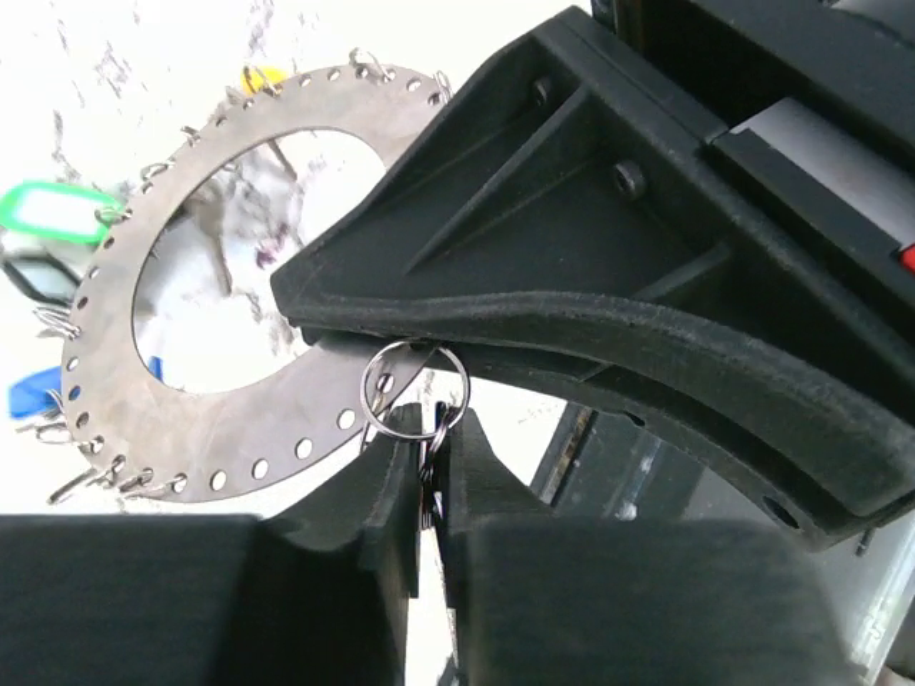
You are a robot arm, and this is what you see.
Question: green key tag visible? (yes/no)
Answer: Yes.

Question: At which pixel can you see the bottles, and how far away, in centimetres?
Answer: I can't see the bottles here.

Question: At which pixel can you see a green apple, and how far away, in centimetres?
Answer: I can't answer that: there isn't a green apple in the photo.

